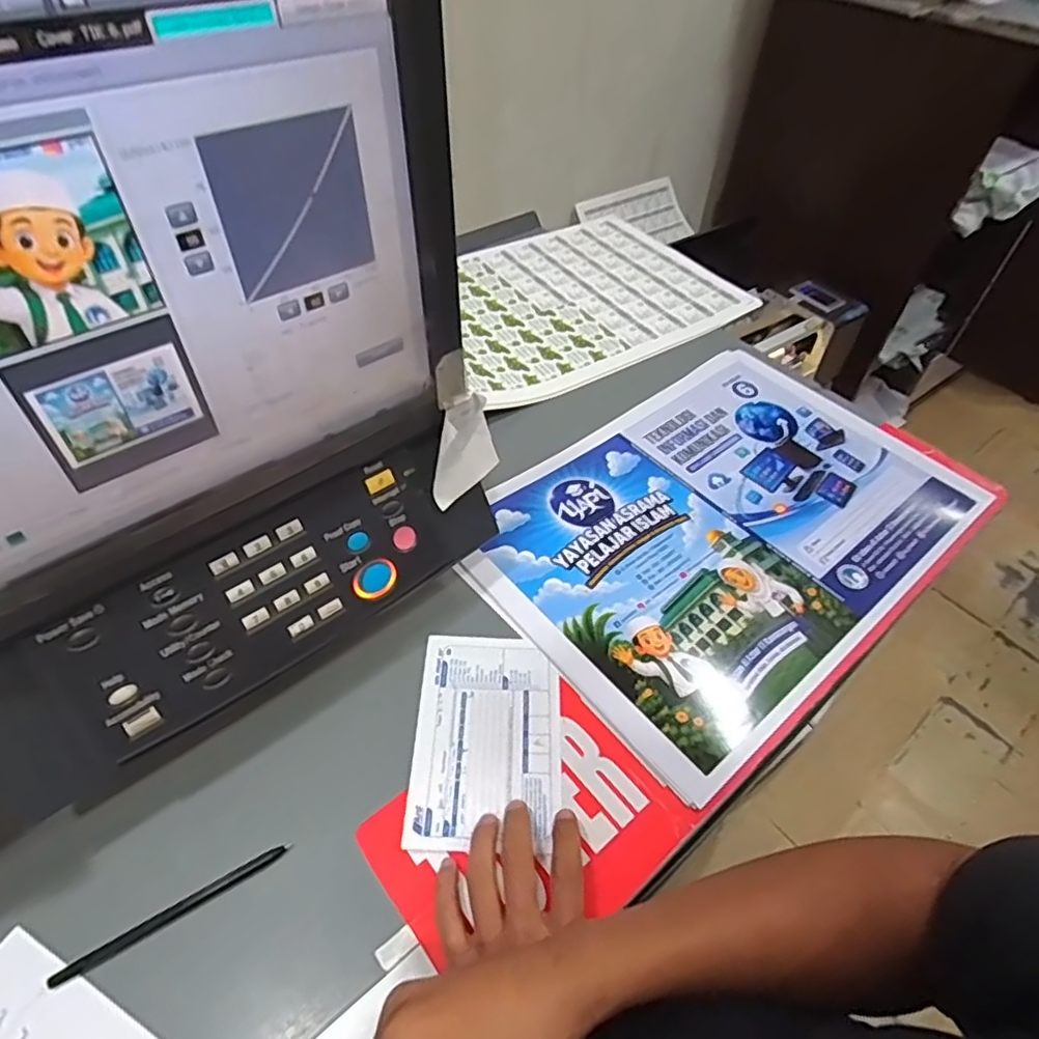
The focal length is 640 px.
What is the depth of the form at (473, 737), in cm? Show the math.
Edges: (465, 636), (465, 851)
True span across the view ≈ 16.0 cm
Apparent span = 851 - 636 = 215 px
Distance from the camera = focal length × true span / apparent span = 640 × 16.0 / 215 = 47.6 cm
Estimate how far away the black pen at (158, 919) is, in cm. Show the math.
Edges: (47, 986), (288, 848)
True span across the view ≈ 17.0 cm
Apparent span = √((288 - 47)² + (986 - 848)²) = 278 px
Distance from the camera = focal length × true span / apparent span = 640 × 17.0 / 278 = 39.1 cm
